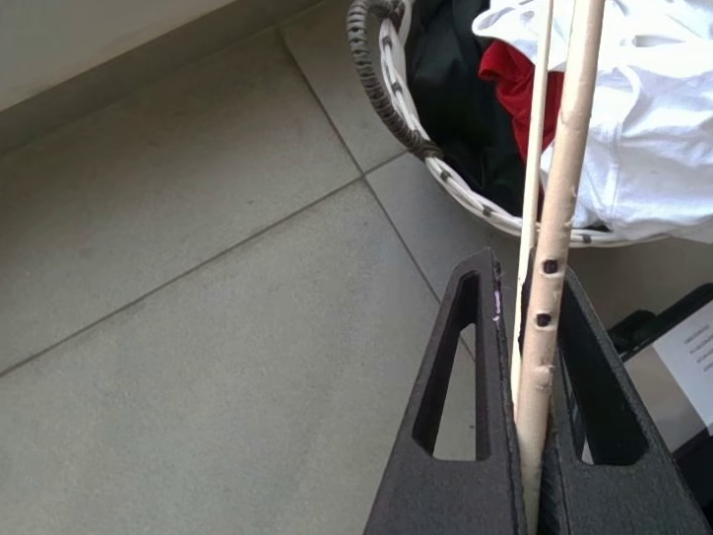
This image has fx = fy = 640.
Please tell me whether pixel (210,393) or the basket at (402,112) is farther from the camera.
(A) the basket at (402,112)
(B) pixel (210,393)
B

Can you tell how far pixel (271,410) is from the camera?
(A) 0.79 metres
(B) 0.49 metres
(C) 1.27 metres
A

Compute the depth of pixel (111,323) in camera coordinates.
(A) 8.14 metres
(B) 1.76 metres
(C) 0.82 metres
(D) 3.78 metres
C

